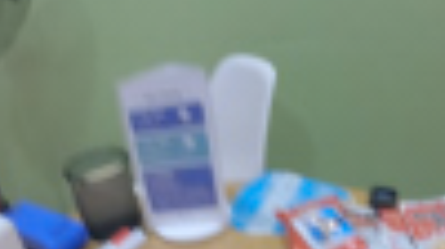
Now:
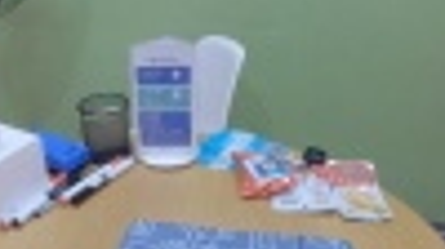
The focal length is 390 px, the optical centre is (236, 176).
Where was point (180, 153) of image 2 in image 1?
[205, 218]
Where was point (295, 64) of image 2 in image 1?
[333, 78]
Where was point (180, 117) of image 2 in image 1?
[198, 172]
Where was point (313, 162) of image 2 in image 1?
[383, 207]
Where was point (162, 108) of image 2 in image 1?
[172, 163]
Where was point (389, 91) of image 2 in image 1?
[440, 95]
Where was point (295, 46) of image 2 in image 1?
[331, 58]
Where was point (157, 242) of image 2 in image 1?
out of view
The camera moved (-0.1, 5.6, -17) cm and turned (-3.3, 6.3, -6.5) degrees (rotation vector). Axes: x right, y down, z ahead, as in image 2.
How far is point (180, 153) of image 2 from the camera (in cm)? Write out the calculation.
Match in image 1: (205, 218)
Lens distortion: small
Without the rotation = (205, 218) rotated by (3.3, -6.3, 6.5) degrees = (158, 190)
Shift in y = 190 - 153 = 37 px
Pixels from centre = 190 - 176 = 14 px
Depth = (focal length * move down - pixels from centre * move ahead) / shift = (390 * 5.6 - 14 * (-17)) / 37 = (2184 - (-238)) / 37 = 2422 / 37 = 65.5 cm
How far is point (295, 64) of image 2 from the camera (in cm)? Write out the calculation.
Match in image 1: (333, 78)
Lens distortion: too large to triangulate
Depth by eye ~ 134.4 cm
